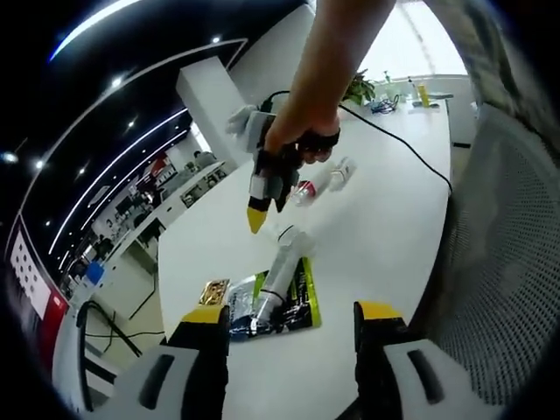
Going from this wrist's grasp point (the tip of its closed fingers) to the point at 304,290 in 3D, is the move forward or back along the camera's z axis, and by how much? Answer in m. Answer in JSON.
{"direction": "forward", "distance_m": 0.111}

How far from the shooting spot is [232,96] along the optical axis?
240.0cm

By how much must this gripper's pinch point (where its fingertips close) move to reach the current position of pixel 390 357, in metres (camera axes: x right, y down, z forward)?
(0.043, 0.003, -0.074)

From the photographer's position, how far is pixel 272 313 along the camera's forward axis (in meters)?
0.217

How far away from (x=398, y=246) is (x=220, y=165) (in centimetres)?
262.8

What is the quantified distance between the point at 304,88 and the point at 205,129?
3.115 m

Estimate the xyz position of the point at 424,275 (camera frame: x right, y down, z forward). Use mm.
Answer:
(158, 63, 166)

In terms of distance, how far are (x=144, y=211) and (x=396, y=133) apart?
3.923 m

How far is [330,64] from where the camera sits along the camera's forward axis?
140 mm

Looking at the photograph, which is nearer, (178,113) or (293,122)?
(293,122)

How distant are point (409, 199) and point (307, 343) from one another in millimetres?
271

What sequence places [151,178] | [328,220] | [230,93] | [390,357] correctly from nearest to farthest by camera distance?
[390,357] < [328,220] < [230,93] < [151,178]

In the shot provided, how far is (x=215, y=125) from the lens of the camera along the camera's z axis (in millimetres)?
2385

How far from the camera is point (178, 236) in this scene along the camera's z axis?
0.680m

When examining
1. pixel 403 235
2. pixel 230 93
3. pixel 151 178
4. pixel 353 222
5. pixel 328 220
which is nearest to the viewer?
pixel 403 235

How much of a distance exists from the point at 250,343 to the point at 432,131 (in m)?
0.729

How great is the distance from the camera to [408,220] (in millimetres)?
238

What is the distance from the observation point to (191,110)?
95.32 inches

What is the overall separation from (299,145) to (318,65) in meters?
0.124

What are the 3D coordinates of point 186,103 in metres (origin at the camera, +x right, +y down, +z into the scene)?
(-1.754, -2.025, 2.349)

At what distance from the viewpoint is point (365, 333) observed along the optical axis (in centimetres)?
7.4

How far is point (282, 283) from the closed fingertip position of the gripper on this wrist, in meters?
0.118

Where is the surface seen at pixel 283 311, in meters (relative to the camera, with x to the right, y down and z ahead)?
(-0.006, 0.116, 0.219)

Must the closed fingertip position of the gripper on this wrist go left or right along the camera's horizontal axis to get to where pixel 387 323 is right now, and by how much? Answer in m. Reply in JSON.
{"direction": "right", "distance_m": 0.054}

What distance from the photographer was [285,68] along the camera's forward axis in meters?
2.312

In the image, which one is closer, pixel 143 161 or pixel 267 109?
pixel 267 109

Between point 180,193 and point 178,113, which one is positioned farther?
point 178,113
